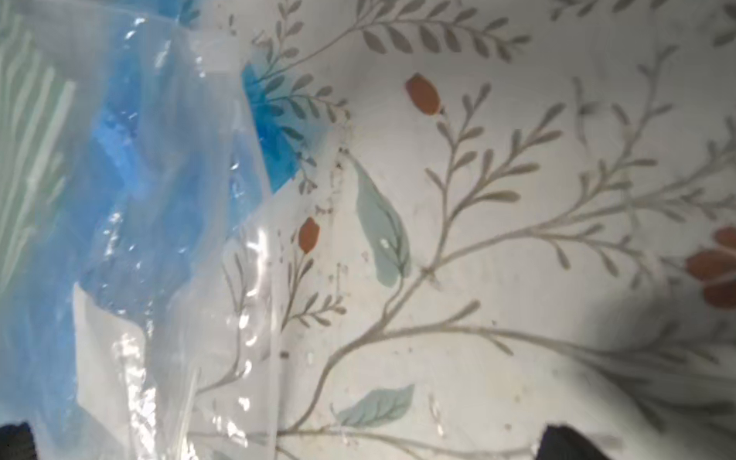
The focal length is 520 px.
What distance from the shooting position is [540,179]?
0.365ft

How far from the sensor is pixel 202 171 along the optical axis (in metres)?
0.163

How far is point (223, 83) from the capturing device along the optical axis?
0.500 ft

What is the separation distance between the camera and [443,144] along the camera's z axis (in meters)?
0.120

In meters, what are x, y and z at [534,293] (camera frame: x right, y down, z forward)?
(0.033, 0.011, 0.117)

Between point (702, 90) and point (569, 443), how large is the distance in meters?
0.059

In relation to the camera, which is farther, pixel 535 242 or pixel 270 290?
pixel 270 290

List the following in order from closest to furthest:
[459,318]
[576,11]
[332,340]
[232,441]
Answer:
[576,11] < [459,318] < [332,340] < [232,441]

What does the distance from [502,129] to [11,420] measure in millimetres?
269

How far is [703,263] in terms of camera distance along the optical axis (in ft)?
0.330

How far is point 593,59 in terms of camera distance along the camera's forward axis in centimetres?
10.1

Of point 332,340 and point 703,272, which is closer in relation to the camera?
point 703,272

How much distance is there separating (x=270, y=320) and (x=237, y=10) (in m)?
0.088

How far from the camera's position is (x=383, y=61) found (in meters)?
0.123

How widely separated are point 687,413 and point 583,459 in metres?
0.027

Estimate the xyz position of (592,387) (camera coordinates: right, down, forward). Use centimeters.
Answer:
(4.3, 2.8, 11.5)

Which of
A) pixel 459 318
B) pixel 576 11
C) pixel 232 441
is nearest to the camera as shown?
pixel 576 11

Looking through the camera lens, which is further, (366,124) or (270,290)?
(270,290)

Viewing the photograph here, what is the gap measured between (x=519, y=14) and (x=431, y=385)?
0.082 meters

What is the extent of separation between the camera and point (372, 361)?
14.4 cm

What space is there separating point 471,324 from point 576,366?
0.071 ft

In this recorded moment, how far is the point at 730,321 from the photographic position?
0.101 metres

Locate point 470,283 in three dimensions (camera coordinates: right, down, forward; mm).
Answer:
(22, 10, 124)
